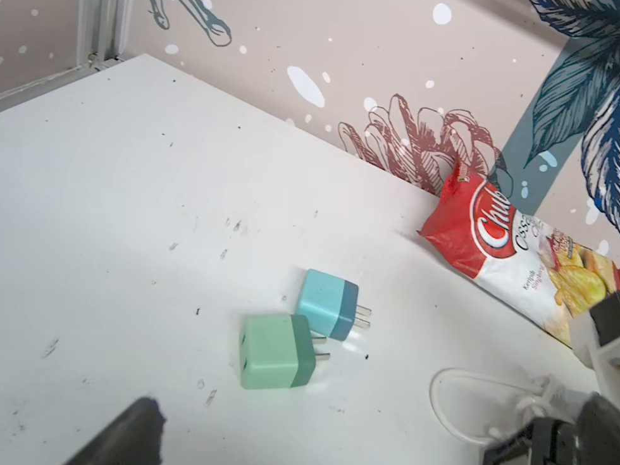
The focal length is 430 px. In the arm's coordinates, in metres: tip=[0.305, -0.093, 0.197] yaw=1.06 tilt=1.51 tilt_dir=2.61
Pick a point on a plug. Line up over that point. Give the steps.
Plug: at (328, 305)
Going straight down, the gripper lands: below the picture
Error right in the picture ≈ 0.041 m
Error up in the picture ≈ 0.183 m
Picture right, in the arm's axes = (cos(yaw), sin(yaw)) = (cos(1.06), sin(1.06)) = (0.489, 0.872)
Picture up, in the arm's axes = (-sin(yaw), cos(yaw)) = (-0.872, 0.489)
Move = error right × picture right + error up × picture up = 0.041 × (0.489, 0.872) + 0.183 × (-0.872, 0.489) = (-0.140, 0.125) m
Goal = tip + move = (0.305, -0.093) + (-0.140, 0.125) = (0.165, 0.032) m
Distance to move = √((-0.140)² + 0.125²) = 0.188 m
Already lined up (within 0.02 m)? 0.188 ≥ 0.02, so no
